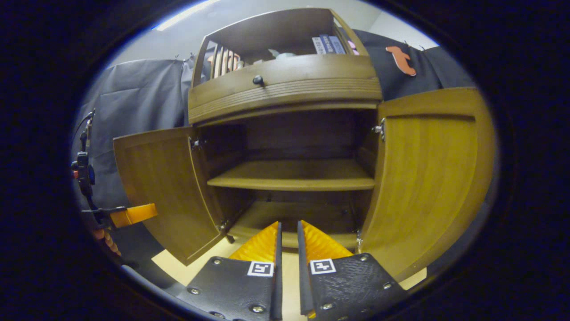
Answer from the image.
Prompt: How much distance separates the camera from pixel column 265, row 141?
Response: 70.1 cm.

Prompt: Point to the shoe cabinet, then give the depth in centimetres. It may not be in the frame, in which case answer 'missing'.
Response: column 285, row 89, 28.9 cm

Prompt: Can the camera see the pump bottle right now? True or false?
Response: False.

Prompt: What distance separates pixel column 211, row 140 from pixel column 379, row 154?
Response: 55.2 cm.

